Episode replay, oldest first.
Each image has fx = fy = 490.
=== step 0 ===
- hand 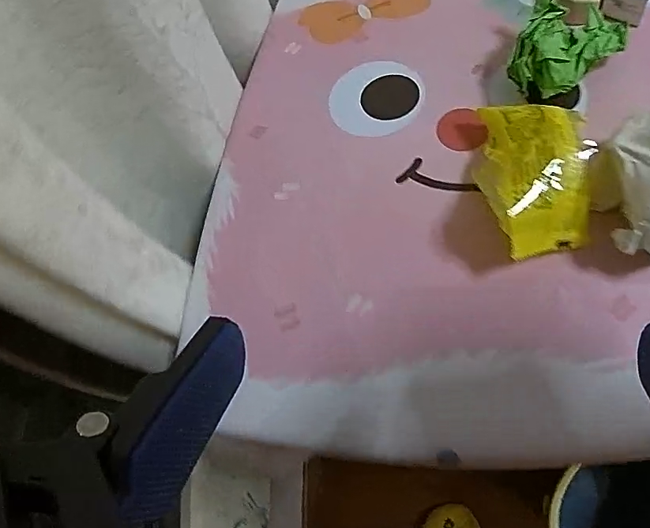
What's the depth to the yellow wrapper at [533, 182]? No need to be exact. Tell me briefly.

Roughly 0.22 m from the viewpoint.

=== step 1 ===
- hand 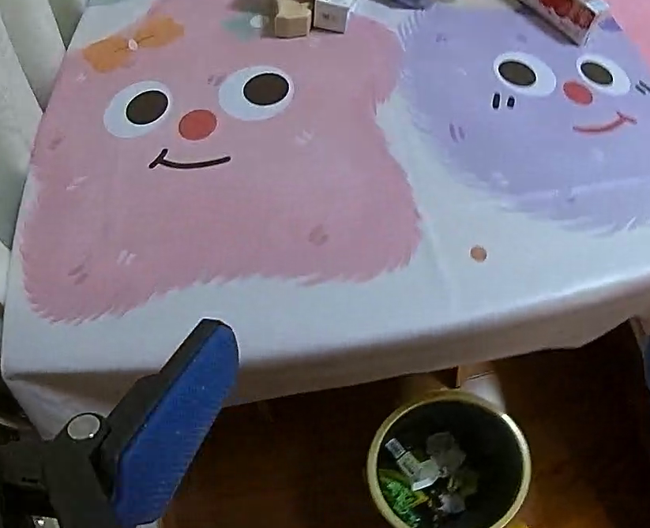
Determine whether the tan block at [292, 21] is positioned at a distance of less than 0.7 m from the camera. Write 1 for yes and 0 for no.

1

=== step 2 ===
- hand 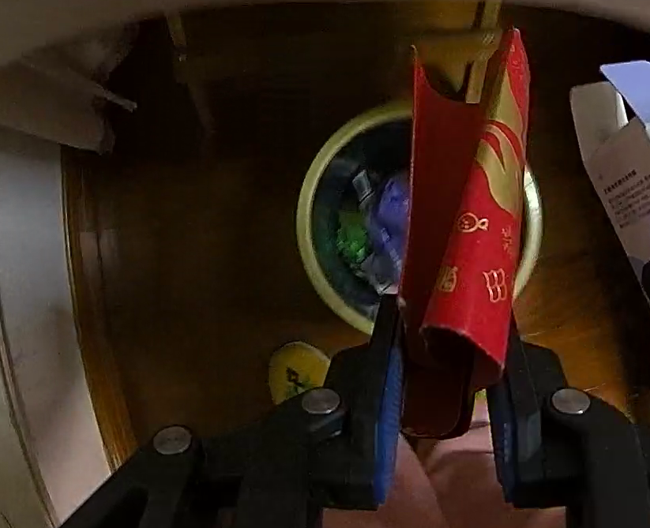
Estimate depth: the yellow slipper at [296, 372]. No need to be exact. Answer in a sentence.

The depth is 0.69 m.

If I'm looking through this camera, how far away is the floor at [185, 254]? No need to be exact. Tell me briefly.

0.72 m, roughly.

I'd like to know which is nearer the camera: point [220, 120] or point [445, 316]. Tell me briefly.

Should be point [445, 316].

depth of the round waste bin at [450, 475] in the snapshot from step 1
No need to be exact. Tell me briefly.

Estimated at 0.82 m.

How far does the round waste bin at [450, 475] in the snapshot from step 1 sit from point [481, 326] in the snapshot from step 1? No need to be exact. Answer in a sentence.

It comes to 0.62 m.

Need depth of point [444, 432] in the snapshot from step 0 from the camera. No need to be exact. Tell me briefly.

Close to 0.23 m.

